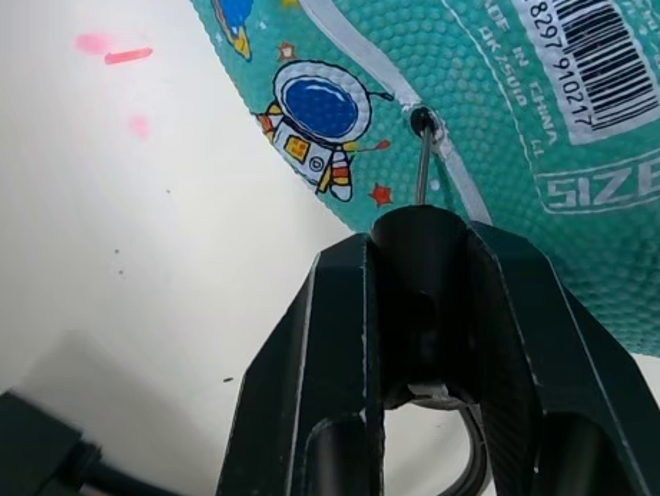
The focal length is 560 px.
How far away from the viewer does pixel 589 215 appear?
9.2 centimetres

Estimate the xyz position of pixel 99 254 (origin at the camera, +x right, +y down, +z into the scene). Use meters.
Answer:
(-0.072, 0.002, 0.177)

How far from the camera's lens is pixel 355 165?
0.381 ft

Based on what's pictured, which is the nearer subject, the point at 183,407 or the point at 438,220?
the point at 438,220

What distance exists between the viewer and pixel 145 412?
0.587ft

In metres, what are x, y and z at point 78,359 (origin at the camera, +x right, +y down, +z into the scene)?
(-0.077, 0.034, 0.176)

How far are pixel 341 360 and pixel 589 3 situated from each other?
7.1 cm

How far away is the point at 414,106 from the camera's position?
0.345 feet

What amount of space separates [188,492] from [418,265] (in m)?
0.134

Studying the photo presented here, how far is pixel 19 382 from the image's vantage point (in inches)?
6.86

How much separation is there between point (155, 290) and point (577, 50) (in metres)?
0.140

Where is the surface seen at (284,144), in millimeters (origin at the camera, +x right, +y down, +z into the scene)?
(-10, -23, 121)

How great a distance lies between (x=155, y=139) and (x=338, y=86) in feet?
0.298

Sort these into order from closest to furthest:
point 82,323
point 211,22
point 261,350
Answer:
point 261,350 → point 211,22 → point 82,323

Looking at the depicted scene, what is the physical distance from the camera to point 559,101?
0.091 meters

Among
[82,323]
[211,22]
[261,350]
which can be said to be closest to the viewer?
[261,350]

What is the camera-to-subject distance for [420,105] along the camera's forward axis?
10.5 centimetres

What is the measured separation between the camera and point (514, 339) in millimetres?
66

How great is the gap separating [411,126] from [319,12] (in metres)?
0.029

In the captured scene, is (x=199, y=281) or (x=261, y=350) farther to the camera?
(x=199, y=281)

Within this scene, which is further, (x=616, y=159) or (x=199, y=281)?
(x=199, y=281)

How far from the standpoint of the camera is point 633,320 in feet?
0.310

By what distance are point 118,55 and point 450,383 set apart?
0.154m
